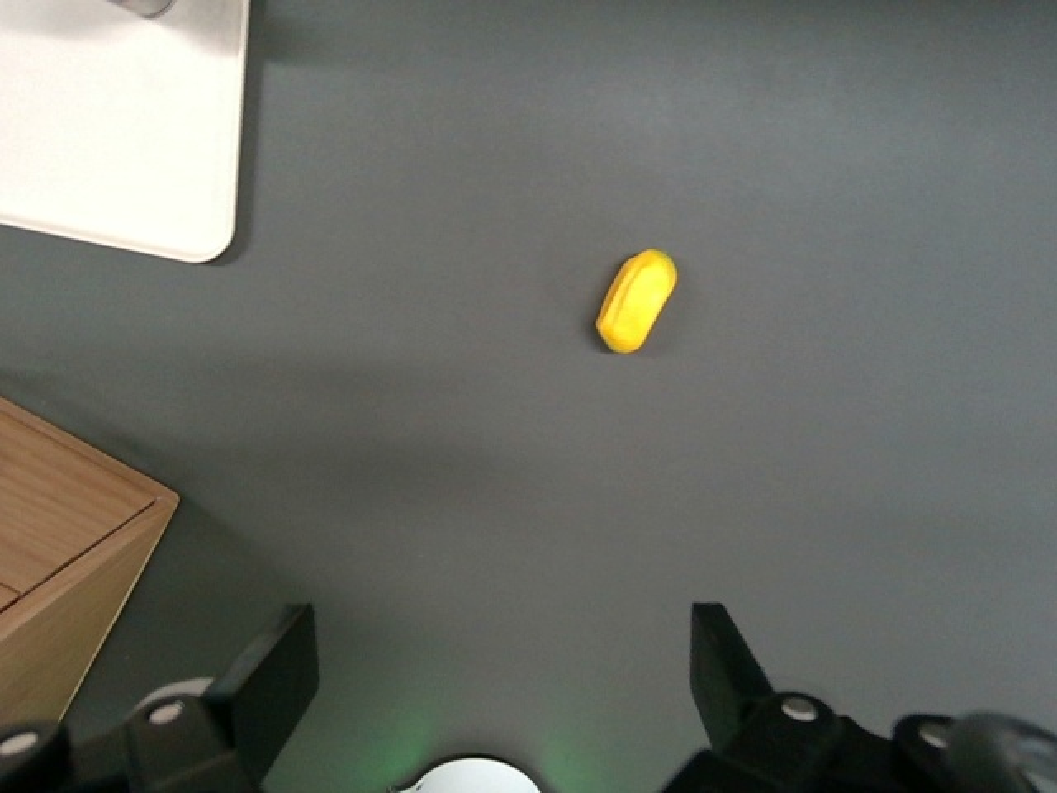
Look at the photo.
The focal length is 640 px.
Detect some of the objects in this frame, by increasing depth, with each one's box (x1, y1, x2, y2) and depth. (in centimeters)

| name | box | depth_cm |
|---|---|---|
| wooden box | [0, 400, 178, 722] | 47.6 |
| white tray | [0, 0, 249, 263] | 47.9 |

